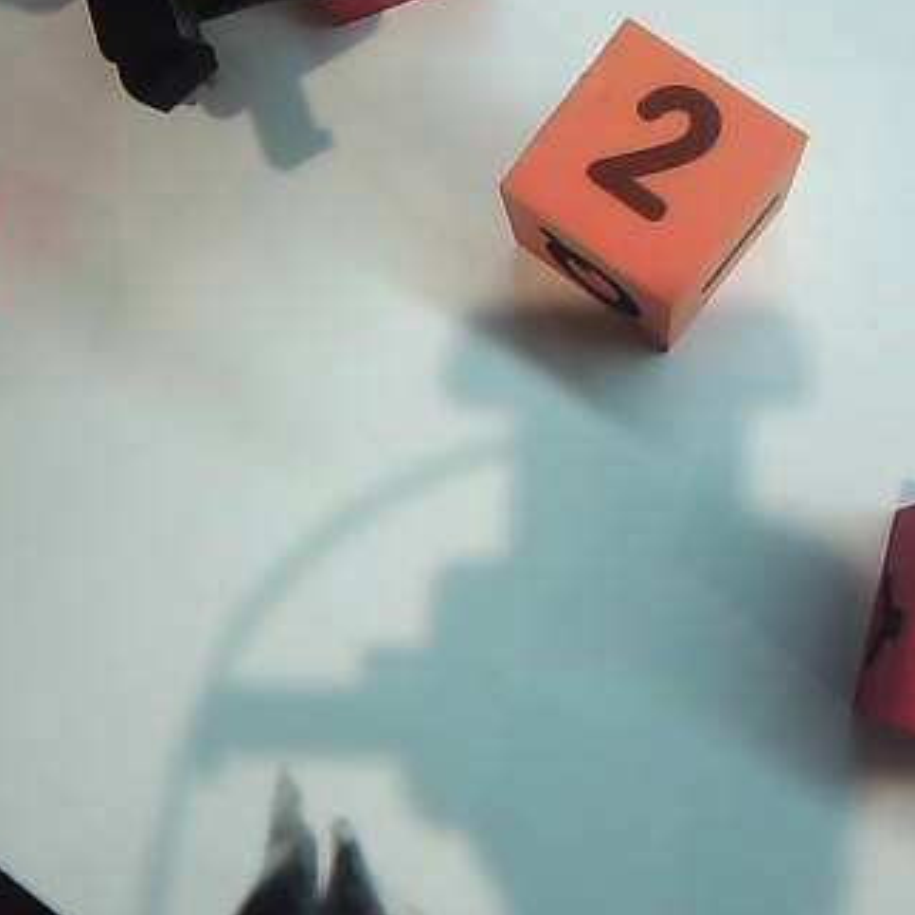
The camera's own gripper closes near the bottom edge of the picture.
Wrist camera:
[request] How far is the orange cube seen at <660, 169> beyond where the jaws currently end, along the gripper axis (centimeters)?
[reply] 21.5 cm
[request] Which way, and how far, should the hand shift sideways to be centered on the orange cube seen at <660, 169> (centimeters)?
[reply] 5.5 cm to the right
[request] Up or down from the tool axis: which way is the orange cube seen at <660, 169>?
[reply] down
